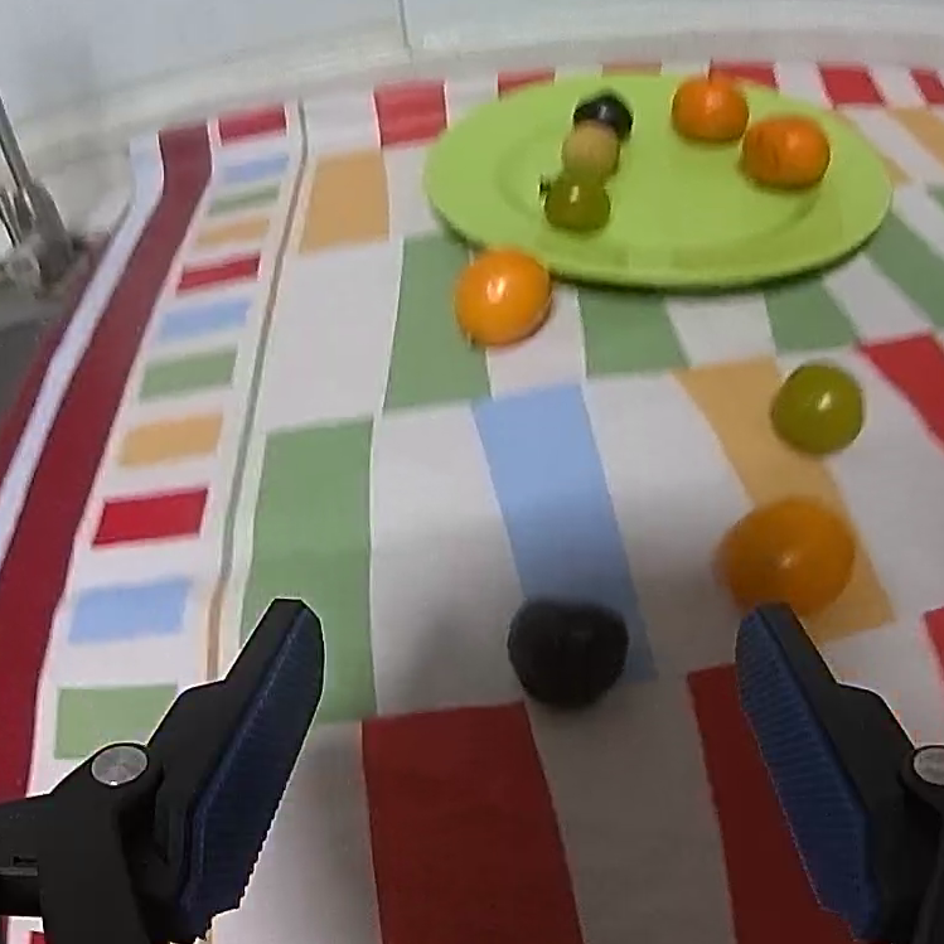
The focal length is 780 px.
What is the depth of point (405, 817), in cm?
15.9
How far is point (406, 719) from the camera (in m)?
0.178
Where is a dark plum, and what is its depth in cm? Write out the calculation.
Position in the image: (565, 650)
Edge pixels: (508, 651), (625, 660)
Apparent span = √((625 - 508)² + (660 - 651)²) = 117 px
Real span ≈ 2.7 cm
Depth = focal length × real span / apparent span = 780 × 2.7 / 117 = 18.0 cm
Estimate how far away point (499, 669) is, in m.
0.186
